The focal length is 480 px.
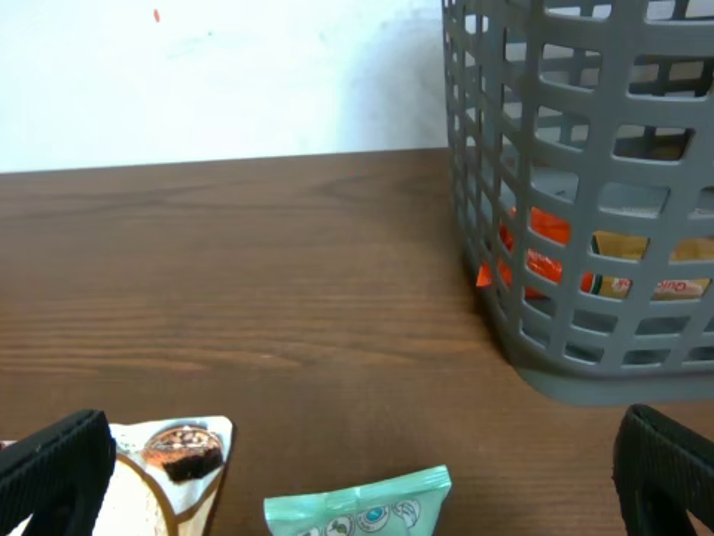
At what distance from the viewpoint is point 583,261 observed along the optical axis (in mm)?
211

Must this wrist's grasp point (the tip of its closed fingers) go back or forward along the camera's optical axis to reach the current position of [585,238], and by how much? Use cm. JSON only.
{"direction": "forward", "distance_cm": 10.9}

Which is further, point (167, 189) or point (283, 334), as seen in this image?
point (167, 189)

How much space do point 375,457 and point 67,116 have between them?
551 millimetres

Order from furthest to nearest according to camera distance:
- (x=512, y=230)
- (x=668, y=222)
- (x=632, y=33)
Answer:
(x=512, y=230) → (x=668, y=222) → (x=632, y=33)

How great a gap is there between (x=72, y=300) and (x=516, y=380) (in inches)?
13.40

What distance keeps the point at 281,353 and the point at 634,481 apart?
0.275 meters

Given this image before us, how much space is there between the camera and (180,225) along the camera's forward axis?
1.548 ft

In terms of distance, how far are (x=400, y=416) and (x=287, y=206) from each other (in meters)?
0.278

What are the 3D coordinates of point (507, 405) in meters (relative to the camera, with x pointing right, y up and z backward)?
(0.088, -0.081, -0.286)

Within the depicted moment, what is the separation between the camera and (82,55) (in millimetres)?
527

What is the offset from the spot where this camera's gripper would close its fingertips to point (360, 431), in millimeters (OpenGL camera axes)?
(6, -59, -180)

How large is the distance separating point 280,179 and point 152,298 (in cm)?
22.3

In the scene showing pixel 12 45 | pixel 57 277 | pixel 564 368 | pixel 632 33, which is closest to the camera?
pixel 632 33

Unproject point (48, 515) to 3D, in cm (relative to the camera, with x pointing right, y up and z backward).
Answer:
(-5.0, -4.0, -7.6)

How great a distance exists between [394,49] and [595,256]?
0.408m

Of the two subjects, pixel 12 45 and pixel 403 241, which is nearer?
pixel 403 241

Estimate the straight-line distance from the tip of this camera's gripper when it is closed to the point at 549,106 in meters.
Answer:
0.152

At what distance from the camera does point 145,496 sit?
9.09 inches

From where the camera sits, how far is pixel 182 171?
1.892 ft

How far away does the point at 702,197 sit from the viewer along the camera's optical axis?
0.189 metres

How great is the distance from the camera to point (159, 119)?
22.52 inches

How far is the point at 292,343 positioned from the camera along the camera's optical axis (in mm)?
334

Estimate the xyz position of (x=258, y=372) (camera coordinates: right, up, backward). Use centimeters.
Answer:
(-6.5, -6.8, -31.2)

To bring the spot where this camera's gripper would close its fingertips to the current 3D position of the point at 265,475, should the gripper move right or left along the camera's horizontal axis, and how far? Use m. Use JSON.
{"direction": "left", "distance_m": 0.044}

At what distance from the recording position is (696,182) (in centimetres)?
17.6

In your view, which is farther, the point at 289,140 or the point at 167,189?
the point at 289,140
